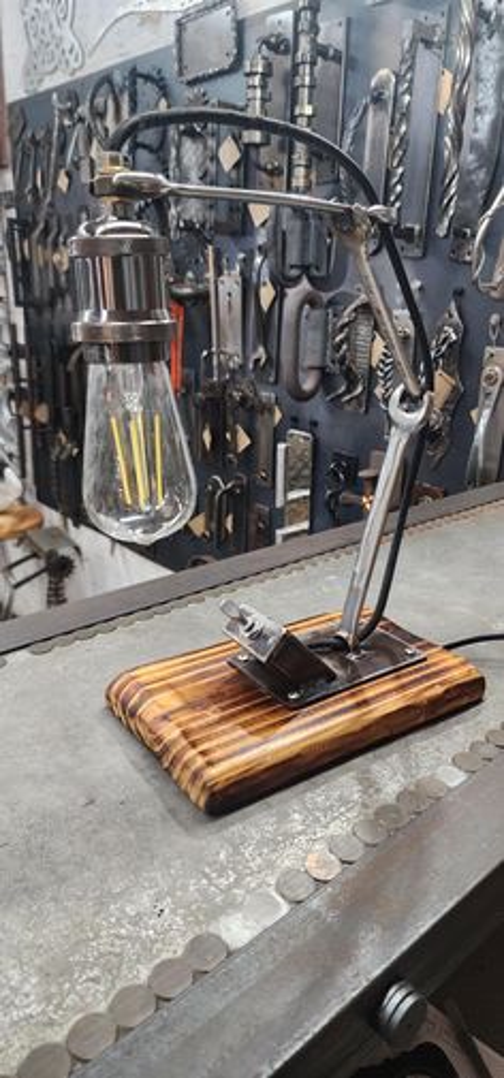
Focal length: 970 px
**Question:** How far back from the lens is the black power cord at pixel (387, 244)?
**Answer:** around 59.4 cm

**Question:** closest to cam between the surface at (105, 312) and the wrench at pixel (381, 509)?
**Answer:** the surface at (105, 312)

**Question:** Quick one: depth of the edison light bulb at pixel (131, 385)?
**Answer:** around 54.7 cm

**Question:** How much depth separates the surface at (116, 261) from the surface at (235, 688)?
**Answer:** around 11.9 cm

